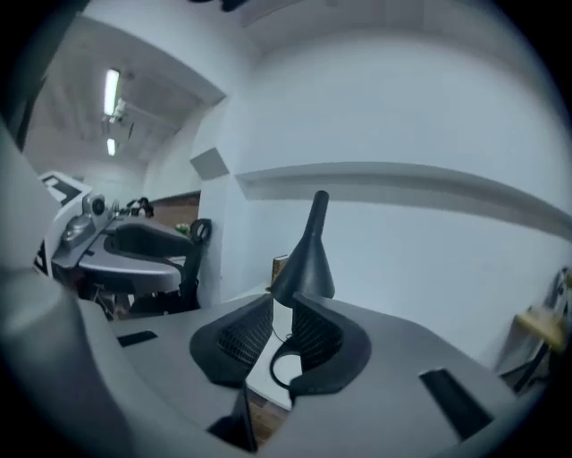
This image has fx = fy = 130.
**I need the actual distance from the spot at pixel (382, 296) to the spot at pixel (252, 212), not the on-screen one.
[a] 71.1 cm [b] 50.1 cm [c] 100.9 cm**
c

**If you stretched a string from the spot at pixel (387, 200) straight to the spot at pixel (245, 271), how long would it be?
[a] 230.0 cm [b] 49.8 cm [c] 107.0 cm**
c

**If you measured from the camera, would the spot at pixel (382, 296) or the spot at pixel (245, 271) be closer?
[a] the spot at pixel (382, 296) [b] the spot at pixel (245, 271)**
a

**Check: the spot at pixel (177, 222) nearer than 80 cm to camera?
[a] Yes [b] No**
b

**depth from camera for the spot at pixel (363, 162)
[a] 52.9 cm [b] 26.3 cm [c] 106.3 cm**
a

